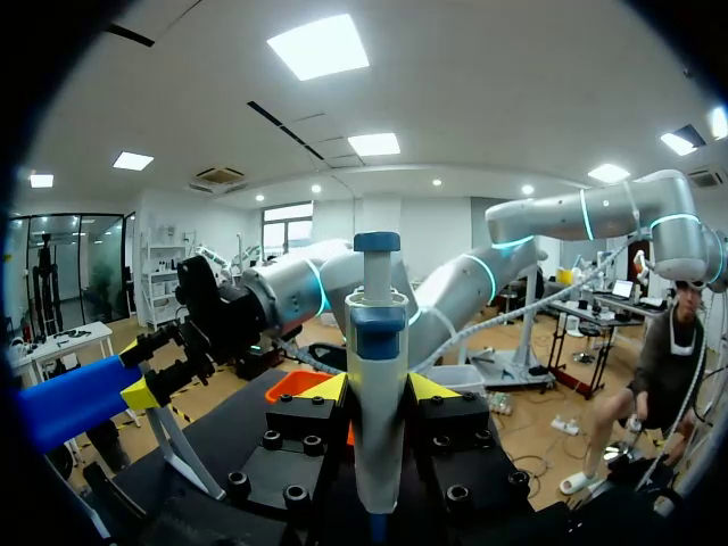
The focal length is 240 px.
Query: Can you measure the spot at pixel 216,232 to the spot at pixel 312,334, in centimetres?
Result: about 348.0 centimetres
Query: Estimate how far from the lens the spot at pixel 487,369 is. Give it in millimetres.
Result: about 2004 millimetres
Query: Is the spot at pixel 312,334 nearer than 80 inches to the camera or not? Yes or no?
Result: no
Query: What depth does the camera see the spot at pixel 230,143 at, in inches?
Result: about 87.6 inches
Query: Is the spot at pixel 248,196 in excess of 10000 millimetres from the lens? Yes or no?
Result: no
